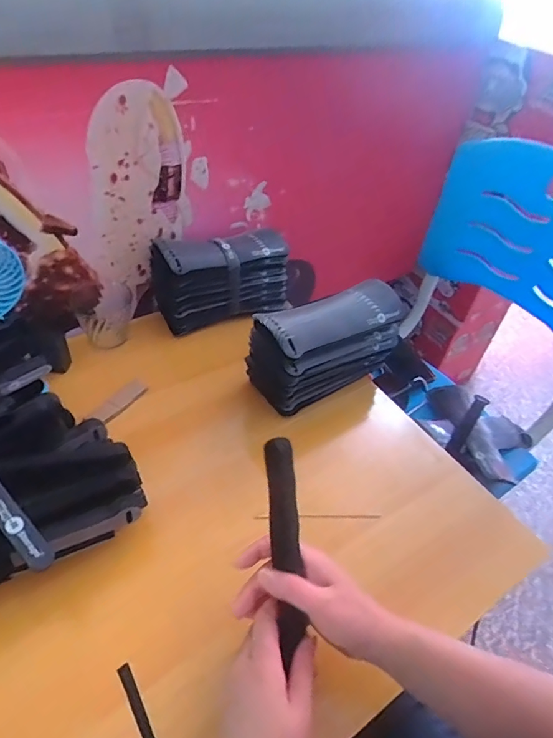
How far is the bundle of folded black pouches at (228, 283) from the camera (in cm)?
71.7
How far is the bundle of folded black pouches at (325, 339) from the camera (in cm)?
61.4
